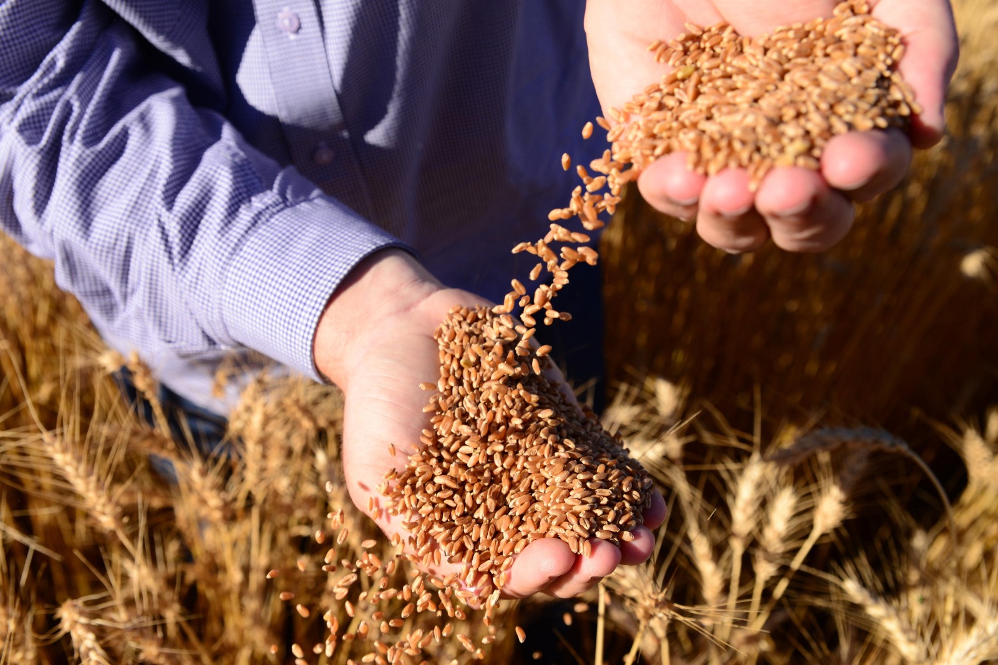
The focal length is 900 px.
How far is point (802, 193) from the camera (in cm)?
35.1
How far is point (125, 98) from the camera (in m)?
0.449
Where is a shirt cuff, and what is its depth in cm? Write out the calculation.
Position in the image: (295, 277)
Edge pixels: (246, 345), (345, 208)
Size in pixels = sqrt((345 - 246)^2 + (345 - 208)^2) = 169 px
True size: about 8.0 cm
Distance = focal length * true size / size in pixels = 900 * 8.0 / 169 = 42.6 cm
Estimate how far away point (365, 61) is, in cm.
46.9
